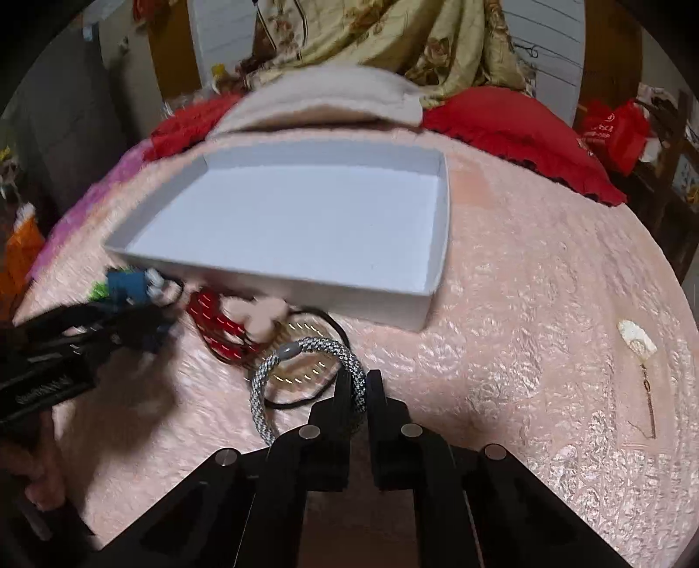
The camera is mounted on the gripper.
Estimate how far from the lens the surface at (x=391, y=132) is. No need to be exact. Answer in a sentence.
That's 352mm.

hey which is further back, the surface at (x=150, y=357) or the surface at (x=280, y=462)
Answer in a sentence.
The surface at (x=150, y=357) is more distant.

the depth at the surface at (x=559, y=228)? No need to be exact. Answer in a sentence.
It's roughly 210mm from the lens.

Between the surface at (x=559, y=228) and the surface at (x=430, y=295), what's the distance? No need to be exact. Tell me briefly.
Approximately 213mm.

